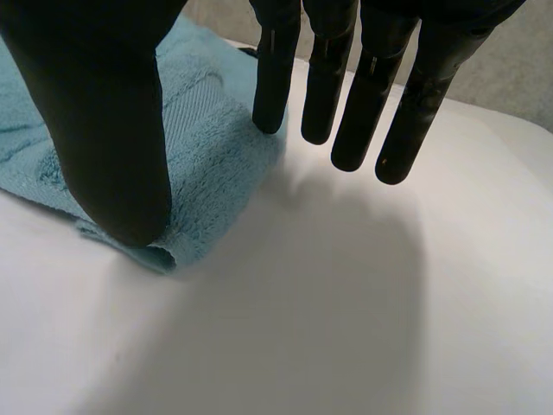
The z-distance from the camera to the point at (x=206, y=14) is 0.656 m.
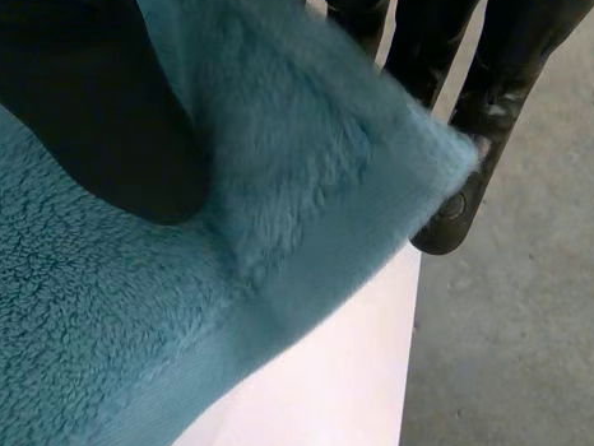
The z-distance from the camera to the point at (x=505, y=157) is 0.550 m.
